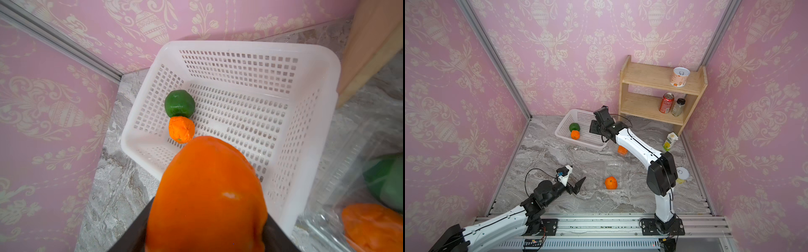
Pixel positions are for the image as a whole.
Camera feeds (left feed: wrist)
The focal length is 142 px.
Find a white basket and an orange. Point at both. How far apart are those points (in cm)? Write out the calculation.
White basket: pixel (240, 45), depth ≈ 25.3 cm
Orange: pixel (207, 191), depth ≈ 6.8 cm
Difference in the image plane ≈ 17.4 cm
Depth difference = 25.3 − 6.8 = 18.5 cm
Straight-line distance = √(difference in the image plane² + depth difference²) = √(17.4² + 18.5²) = 25.4 cm
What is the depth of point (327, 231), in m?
0.220
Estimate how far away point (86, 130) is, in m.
0.541
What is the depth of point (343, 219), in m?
0.196
